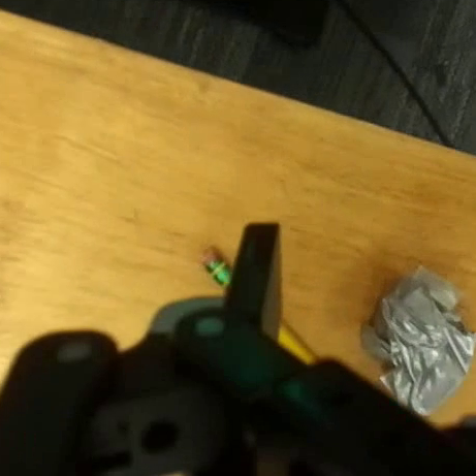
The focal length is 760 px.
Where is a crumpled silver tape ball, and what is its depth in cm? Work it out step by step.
Pixel: (425, 344)
Edges: (380, 298), (463, 381)
Span in pixels = sqrt((463 - 380)**2 + (381 - 298)**2) = 117 px
True span ~ 4.7 cm
Distance from the camera = focal length * true span / span in pixels = 760 * 4.7 / 117 = 30.5 cm
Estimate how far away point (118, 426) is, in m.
0.107
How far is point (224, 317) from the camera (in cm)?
11.8
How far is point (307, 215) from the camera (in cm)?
31.8
